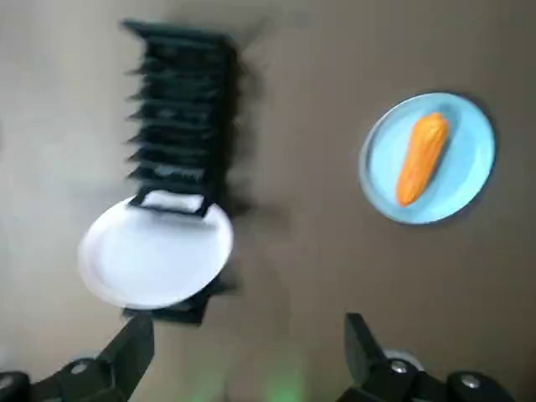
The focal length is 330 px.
**to reach the corn at pixel (422, 157) the gripper should move how much each direction in its frame**
right 21.8 centimeters; up 8.2 centimeters; forward 30.0 centimeters

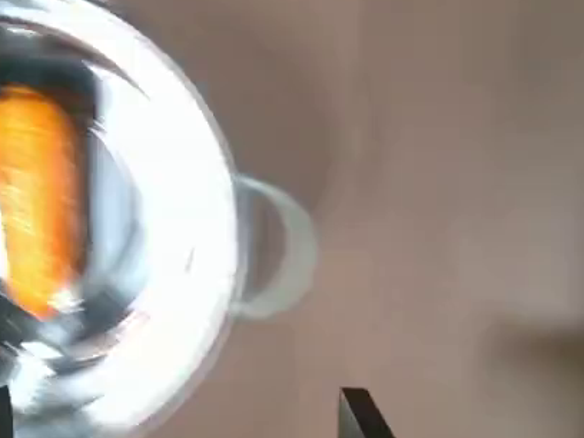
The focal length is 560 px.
**to reach the corn at pixel (30, 198) the gripper should move how much each direction in its frame**
left 9.7 centimeters; up 3.5 centimeters; forward 17.3 centimeters

